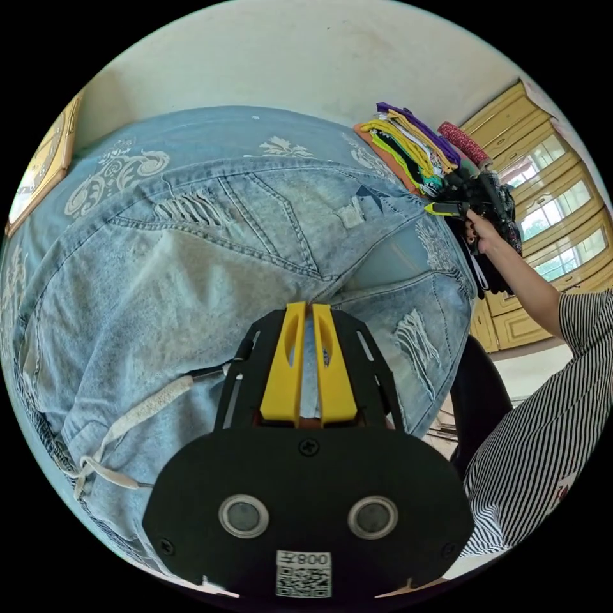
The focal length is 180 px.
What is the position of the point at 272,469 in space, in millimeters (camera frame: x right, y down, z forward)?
(-11, 48, 41)

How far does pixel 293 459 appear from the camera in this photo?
4.4 cm

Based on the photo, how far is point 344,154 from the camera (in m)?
0.439

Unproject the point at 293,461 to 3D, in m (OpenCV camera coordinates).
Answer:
(-0.005, 0.046, 0.043)

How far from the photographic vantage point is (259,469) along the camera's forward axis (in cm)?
4.0

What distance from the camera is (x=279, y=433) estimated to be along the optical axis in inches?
1.99

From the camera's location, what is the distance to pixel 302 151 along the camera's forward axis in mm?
354

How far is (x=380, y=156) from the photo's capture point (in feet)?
1.764

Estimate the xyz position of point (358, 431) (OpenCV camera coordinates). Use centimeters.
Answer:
(1.7, 4.0, 5.1)

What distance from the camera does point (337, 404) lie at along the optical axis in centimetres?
6.5

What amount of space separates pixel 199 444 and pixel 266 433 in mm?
25

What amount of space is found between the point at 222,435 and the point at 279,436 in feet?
0.065

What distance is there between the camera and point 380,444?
4.6cm

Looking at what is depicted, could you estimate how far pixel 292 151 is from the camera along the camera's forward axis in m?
0.339
